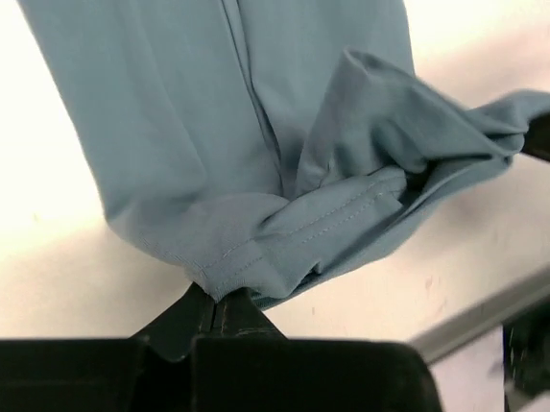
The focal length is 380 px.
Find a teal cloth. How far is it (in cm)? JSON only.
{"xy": [269, 146], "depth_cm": 24.3}
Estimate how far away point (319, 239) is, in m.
0.142
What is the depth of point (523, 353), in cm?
36.7
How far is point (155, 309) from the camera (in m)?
0.248
